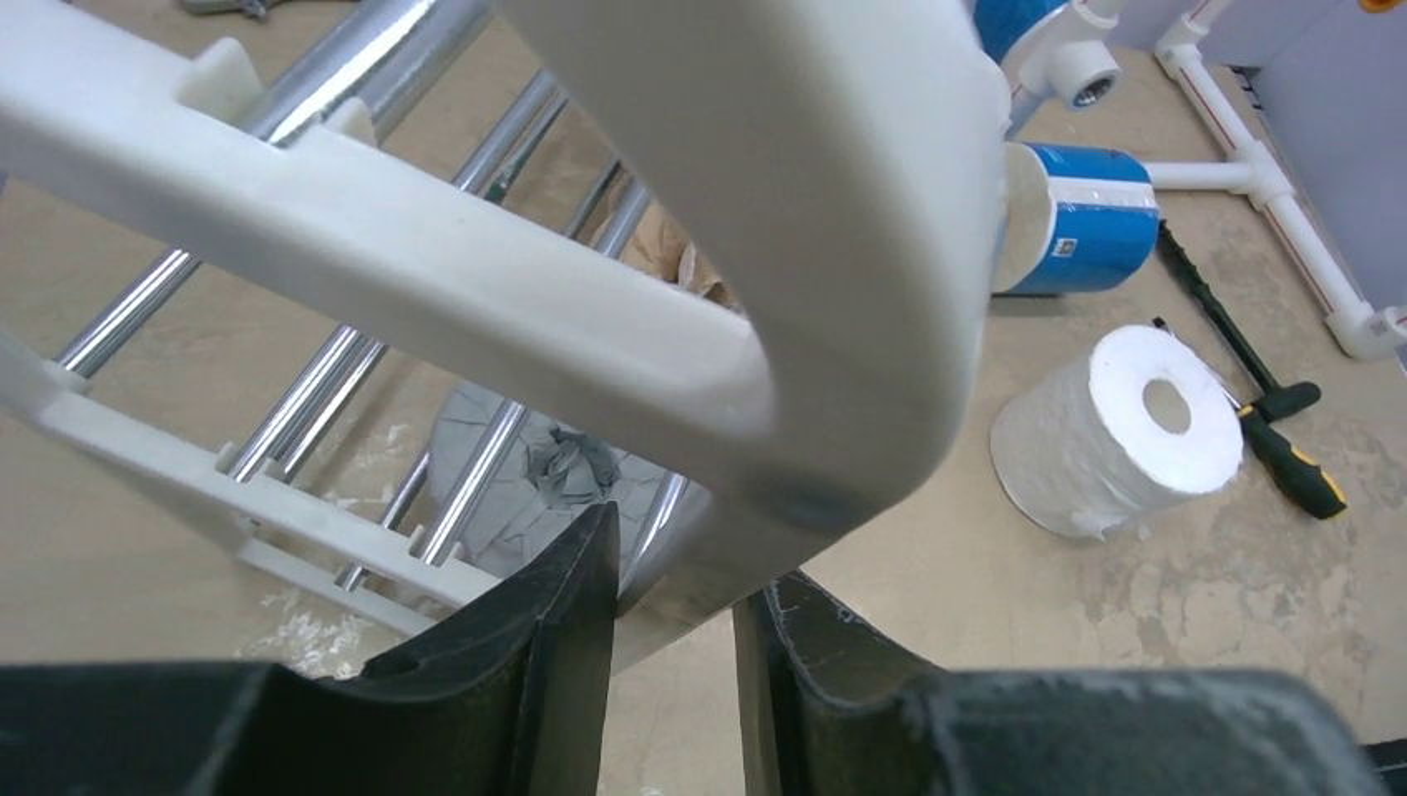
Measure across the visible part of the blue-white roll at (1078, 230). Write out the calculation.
Real size ≈ 10.1 cm
Edges: (1073, 291), (1086, 149)
Apparent size = √((1086 - 1073)² + (291 - 149)²) = 143 px
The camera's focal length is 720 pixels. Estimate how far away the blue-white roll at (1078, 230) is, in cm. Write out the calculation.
Distance from the camera = focal length · real size / apparent size = 720 · 10.1 / 143 = 50.9 cm
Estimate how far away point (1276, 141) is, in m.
0.846
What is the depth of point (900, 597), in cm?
44.6
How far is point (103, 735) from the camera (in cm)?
3.1
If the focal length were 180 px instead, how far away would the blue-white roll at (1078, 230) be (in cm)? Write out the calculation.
Distance from the camera = focal length · real size / apparent size = 180 · 10.1 / 143 = 12.7 cm
